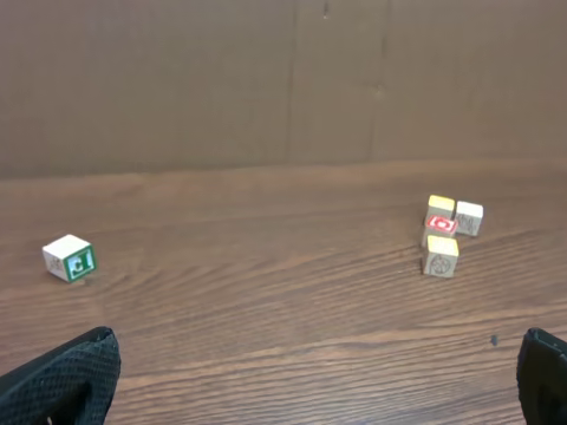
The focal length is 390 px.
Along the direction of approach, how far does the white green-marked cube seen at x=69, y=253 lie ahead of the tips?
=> 22.3 centimetres.
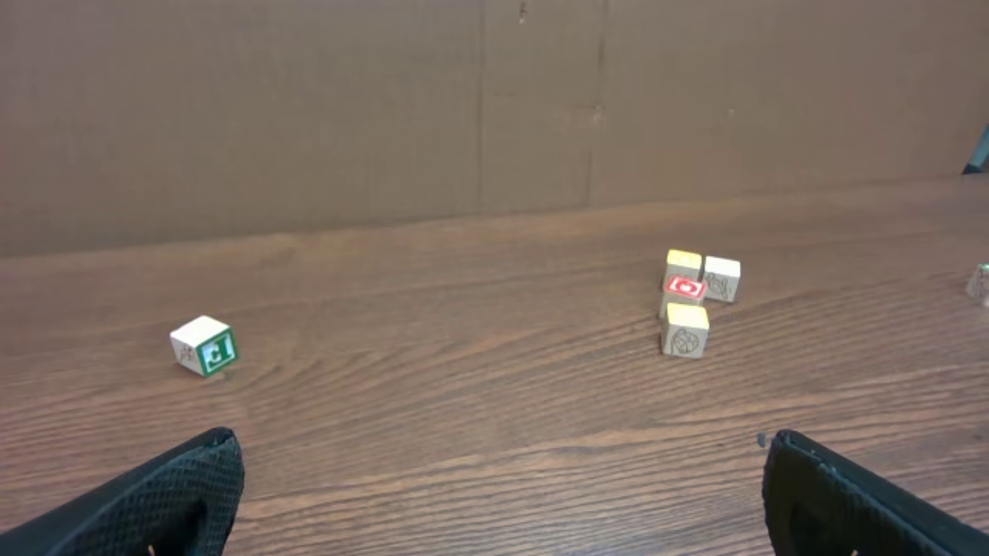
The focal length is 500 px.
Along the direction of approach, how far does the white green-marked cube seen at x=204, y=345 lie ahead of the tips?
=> 22.6 centimetres.
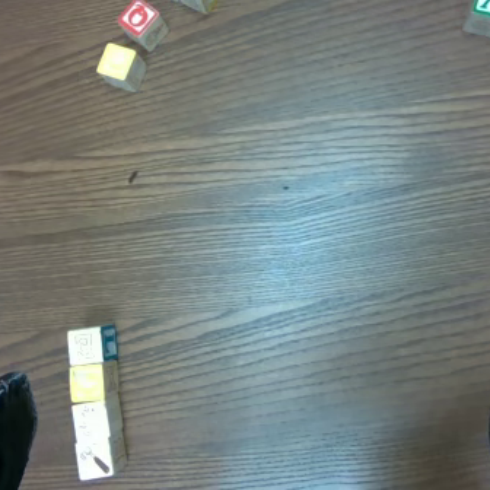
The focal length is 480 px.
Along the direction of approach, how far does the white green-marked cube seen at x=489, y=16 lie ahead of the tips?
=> 34.6 centimetres.
